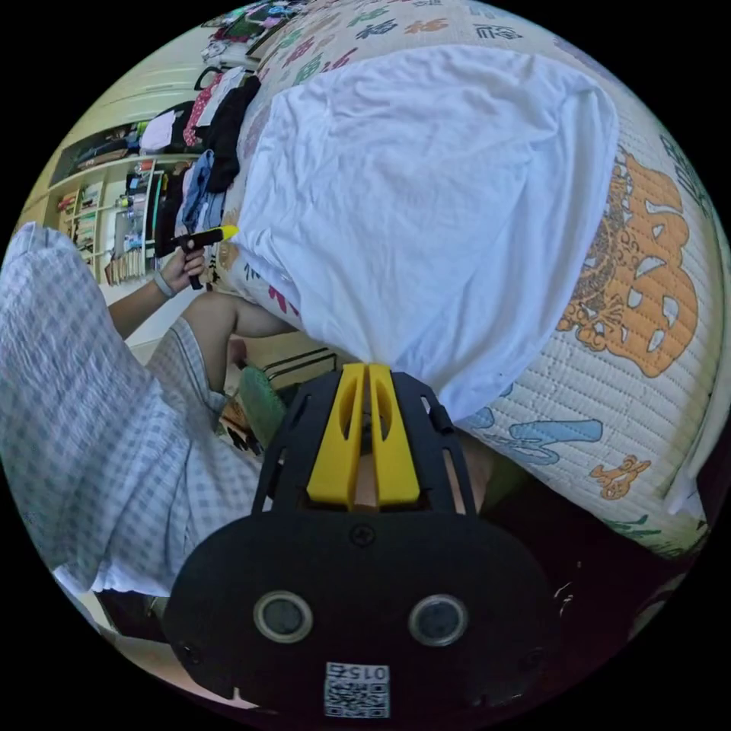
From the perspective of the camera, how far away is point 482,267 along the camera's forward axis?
114 millimetres

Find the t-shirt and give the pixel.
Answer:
[426,198]

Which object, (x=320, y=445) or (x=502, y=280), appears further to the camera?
(x=502, y=280)

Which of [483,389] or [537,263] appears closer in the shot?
[537,263]

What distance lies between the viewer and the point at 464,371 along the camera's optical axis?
133 mm

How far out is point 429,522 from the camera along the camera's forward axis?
0.047m

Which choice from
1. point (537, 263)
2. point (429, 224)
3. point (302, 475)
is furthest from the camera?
point (429, 224)

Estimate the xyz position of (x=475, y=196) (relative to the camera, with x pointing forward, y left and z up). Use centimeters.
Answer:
(9.1, -6.3, 10.1)

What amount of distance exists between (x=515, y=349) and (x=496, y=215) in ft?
0.270

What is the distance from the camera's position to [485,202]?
0.294ft

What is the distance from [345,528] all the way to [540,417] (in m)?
0.138

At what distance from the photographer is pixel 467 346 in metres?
0.133

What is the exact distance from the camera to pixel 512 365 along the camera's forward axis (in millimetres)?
117

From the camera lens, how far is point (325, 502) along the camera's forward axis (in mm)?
59

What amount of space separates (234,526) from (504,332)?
15.5cm

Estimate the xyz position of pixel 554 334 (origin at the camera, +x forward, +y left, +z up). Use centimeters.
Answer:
(9.7, -11.0, 2.1)

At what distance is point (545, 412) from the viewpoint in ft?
0.359

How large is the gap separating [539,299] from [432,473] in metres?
0.114
